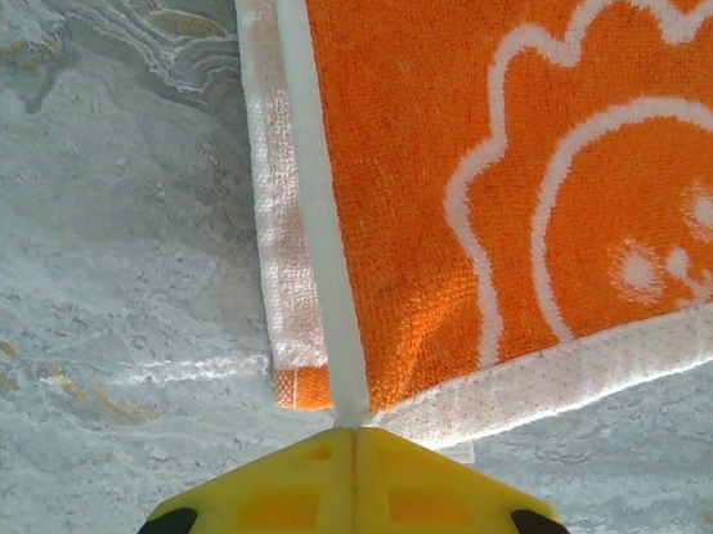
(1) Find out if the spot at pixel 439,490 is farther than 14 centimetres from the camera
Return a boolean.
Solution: False
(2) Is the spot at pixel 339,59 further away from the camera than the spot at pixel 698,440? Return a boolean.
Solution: False
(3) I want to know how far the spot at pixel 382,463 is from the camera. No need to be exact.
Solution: ~8 centimetres.
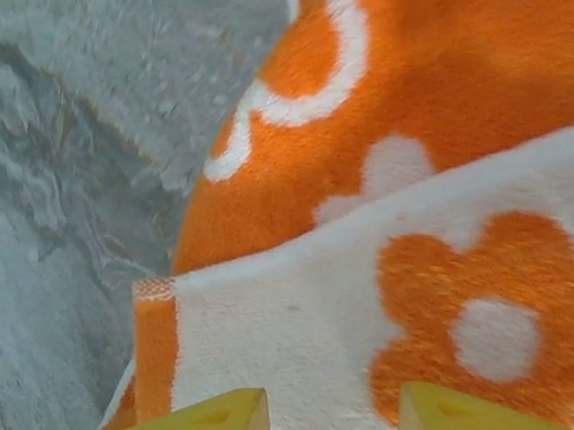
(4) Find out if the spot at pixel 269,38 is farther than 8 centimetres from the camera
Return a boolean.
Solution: True
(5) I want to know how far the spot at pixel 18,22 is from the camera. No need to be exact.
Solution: ~23 centimetres.
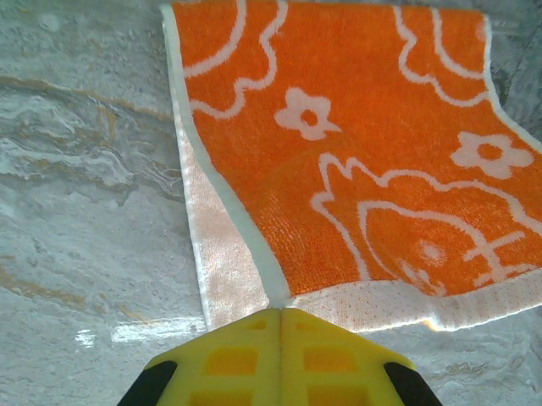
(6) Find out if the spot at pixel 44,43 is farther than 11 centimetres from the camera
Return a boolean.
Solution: True
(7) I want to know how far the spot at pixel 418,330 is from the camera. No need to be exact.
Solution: ~30 centimetres.
